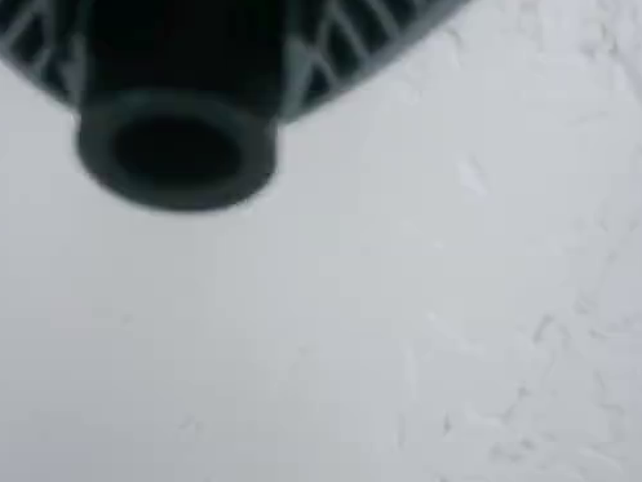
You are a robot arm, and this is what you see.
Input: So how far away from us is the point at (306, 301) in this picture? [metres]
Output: about 0.25 metres
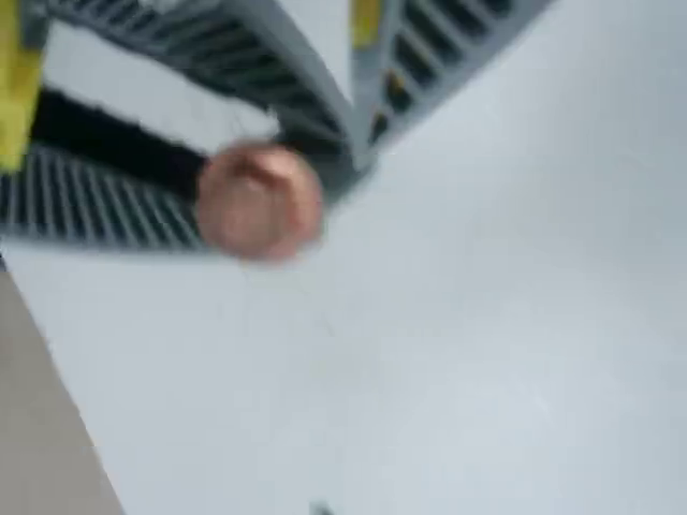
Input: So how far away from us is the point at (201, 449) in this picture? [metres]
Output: about 0.26 metres
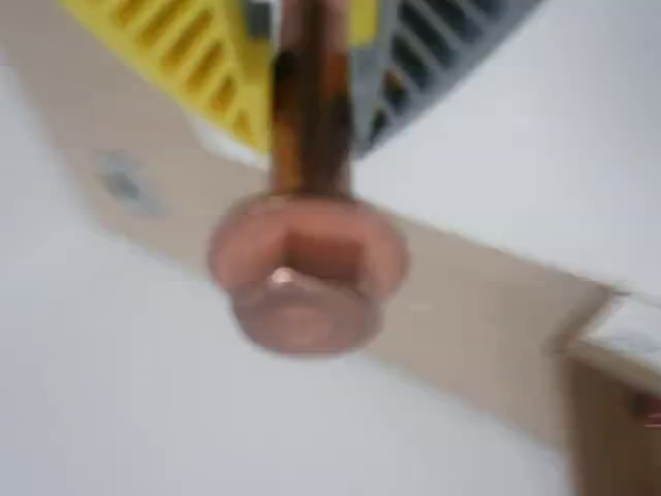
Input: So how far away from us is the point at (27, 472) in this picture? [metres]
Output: about 0.25 metres
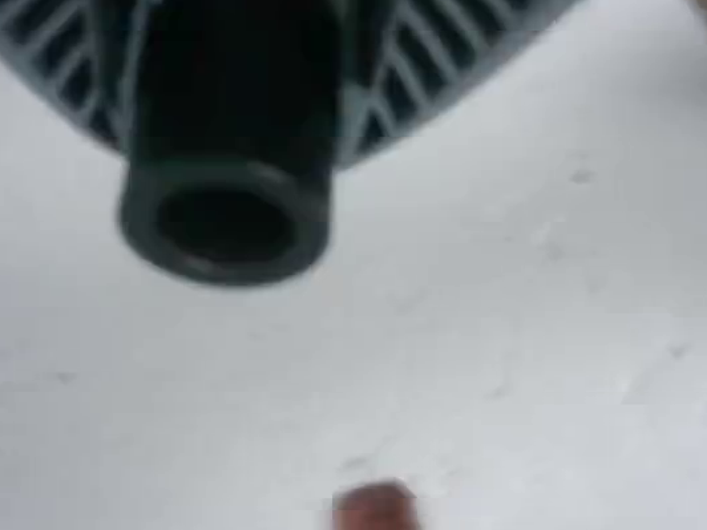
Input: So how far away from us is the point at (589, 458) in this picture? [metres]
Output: about 0.22 metres
